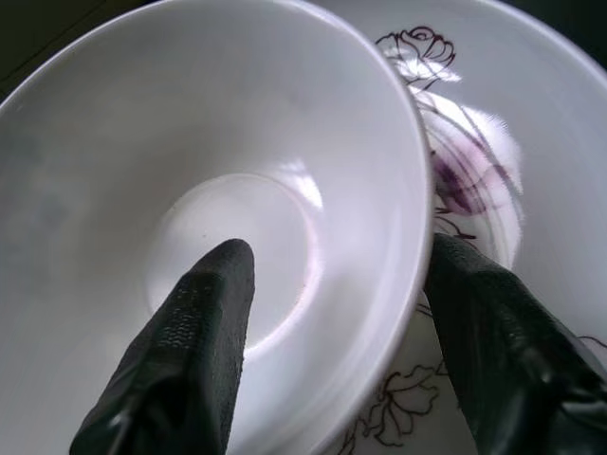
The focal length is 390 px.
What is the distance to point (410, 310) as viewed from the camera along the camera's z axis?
67 mm

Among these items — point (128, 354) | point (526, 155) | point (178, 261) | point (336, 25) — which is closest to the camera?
point (128, 354)

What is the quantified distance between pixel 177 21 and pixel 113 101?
36mm

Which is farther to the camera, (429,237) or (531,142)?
(531,142)

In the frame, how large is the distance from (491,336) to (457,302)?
0.48 inches

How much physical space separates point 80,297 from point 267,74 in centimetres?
10.0

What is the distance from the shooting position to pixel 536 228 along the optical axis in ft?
0.347

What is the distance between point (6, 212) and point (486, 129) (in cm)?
15.5

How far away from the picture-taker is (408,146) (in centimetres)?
7.8

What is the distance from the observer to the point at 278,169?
13.8 centimetres

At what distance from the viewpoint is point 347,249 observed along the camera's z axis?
11.8 cm

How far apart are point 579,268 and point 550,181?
25 mm

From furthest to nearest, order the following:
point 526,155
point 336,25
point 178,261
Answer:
point 178,261 → point 526,155 → point 336,25

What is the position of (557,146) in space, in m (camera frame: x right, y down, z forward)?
(0.072, -0.022, 0.109)

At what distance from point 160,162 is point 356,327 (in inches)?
3.70

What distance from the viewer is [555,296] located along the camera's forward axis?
97 mm

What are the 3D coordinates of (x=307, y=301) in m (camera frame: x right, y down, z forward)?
(0.001, 0.025, 0.123)

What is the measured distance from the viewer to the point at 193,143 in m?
0.142

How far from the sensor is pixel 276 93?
0.123 meters

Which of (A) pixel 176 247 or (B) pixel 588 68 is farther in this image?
(A) pixel 176 247

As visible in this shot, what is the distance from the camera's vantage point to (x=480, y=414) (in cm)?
6.9

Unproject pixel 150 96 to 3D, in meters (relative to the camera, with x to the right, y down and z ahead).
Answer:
(-0.052, -0.043, 0.130)

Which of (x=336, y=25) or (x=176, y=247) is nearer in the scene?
(x=336, y=25)
